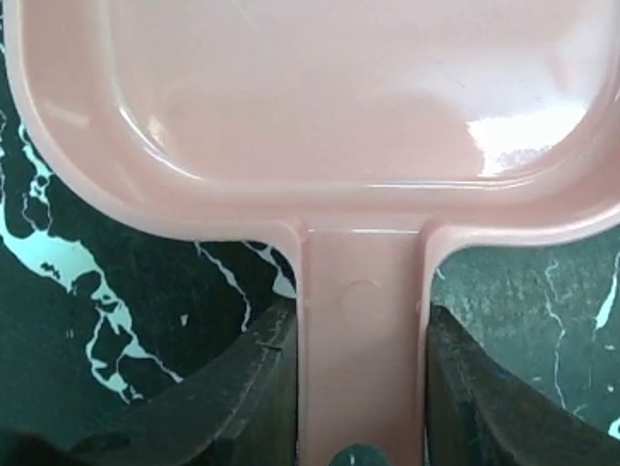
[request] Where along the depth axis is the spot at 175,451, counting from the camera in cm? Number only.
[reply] 7.0
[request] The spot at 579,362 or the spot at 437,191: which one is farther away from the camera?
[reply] spot at 579,362
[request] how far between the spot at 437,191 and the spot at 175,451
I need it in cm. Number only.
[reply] 10.9
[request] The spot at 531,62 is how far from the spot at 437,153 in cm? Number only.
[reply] 3.2
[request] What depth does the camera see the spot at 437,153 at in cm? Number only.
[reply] 16.4
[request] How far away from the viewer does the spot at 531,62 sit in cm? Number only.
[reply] 16.1
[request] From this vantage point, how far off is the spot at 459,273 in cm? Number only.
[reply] 21.2
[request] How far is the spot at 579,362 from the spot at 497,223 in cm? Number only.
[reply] 10.5
